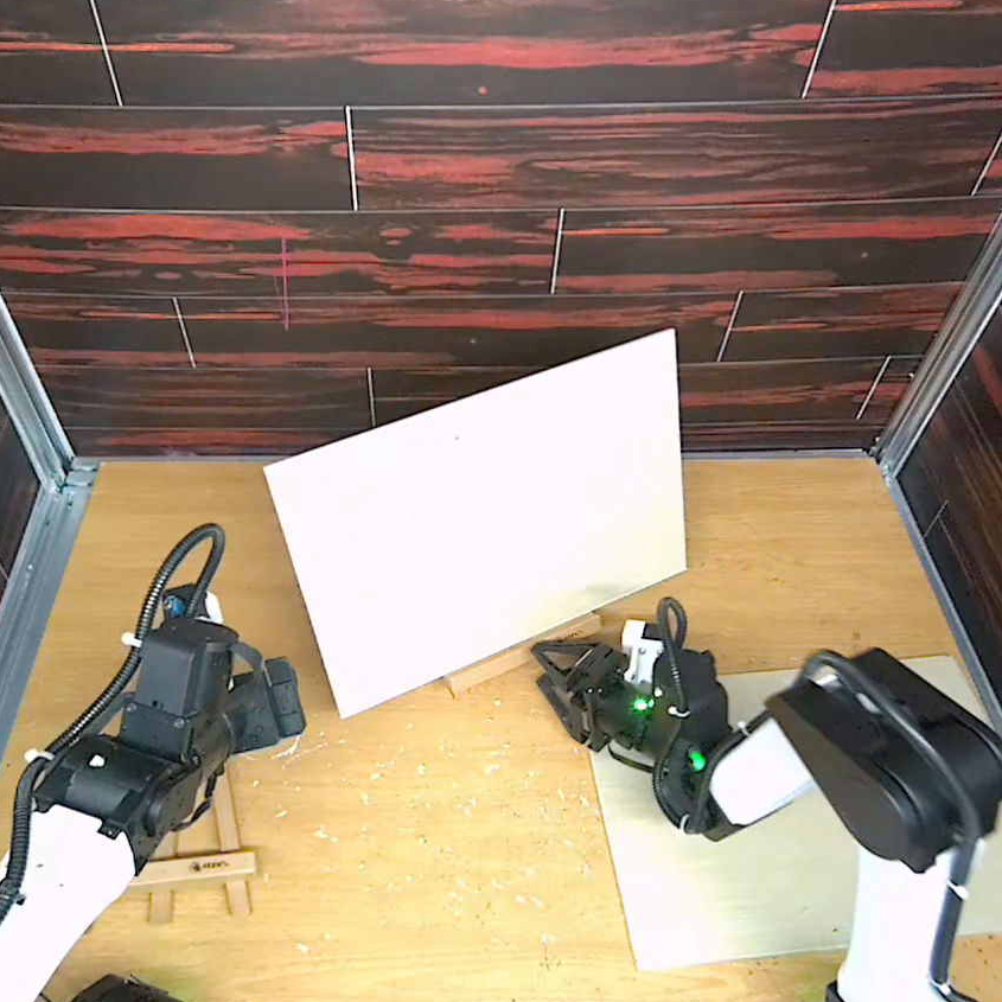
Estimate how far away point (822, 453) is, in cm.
125.2
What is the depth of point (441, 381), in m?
1.11
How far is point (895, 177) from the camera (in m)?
0.92
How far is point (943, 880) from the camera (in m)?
0.56
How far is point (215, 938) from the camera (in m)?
0.83
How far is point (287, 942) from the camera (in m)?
0.83
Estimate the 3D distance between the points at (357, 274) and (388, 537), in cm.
36.6
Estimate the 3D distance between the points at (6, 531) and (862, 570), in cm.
109.9
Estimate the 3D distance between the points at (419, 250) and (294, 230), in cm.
13.9
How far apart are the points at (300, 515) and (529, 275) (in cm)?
42.2
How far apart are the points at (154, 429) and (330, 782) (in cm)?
56.9
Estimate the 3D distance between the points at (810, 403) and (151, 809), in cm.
99.9
